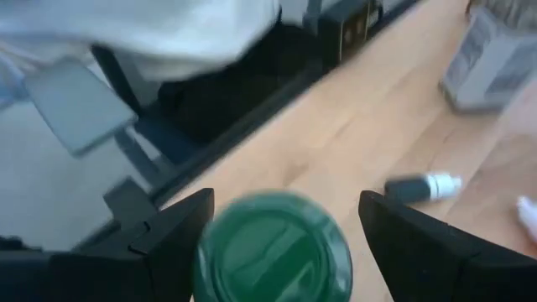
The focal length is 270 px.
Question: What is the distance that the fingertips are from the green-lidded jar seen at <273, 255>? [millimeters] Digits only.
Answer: 35

